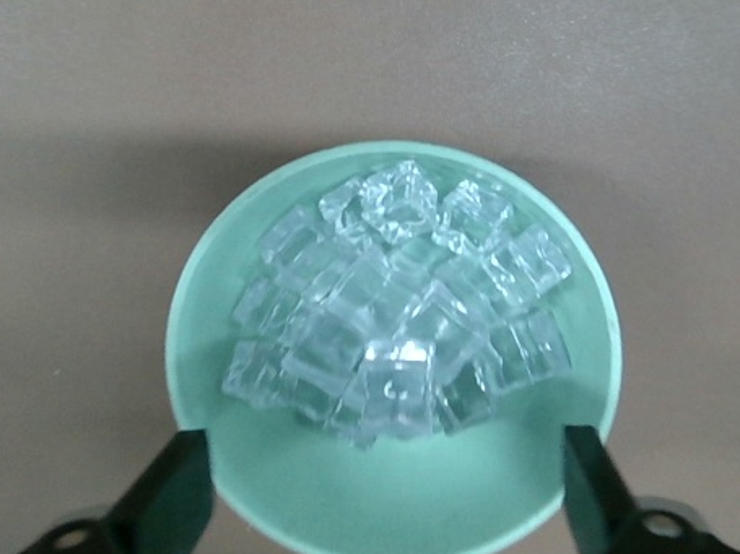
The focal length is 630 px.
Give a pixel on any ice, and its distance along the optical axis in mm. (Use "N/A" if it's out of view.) (394, 317), 211 mm
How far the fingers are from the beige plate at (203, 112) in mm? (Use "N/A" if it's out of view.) N/A
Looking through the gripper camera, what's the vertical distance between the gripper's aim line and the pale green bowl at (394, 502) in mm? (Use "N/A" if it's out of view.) down 42 mm
